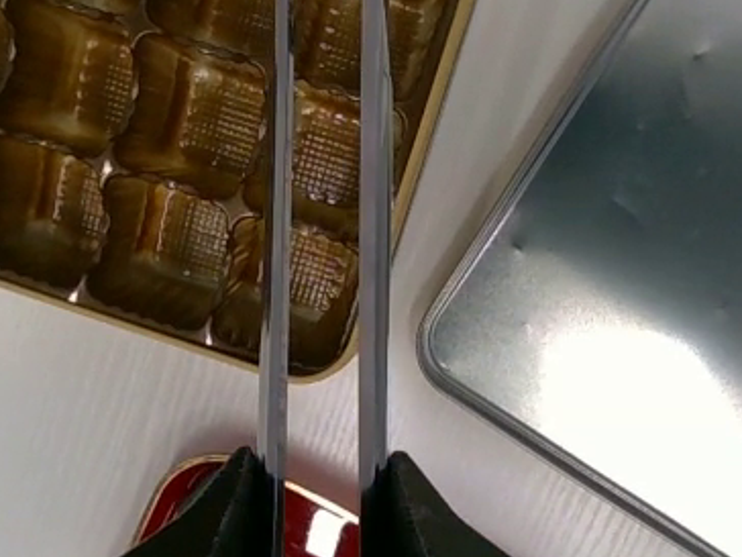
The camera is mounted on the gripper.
[INFO] finger-to-tray at (716, 298) gap: 7.7 inches.
